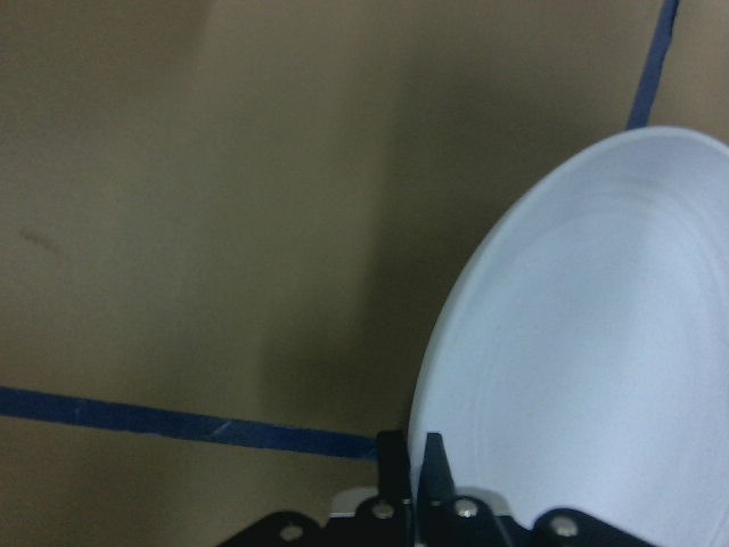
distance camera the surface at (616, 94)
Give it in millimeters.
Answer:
222 mm
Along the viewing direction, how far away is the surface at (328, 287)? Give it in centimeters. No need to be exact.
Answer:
20 cm
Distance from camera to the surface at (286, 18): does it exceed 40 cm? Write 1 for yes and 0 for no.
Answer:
0
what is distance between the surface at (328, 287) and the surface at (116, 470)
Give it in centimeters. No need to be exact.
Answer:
10 cm
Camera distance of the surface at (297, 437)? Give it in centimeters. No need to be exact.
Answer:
20 cm
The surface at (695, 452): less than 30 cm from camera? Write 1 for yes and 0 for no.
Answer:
1
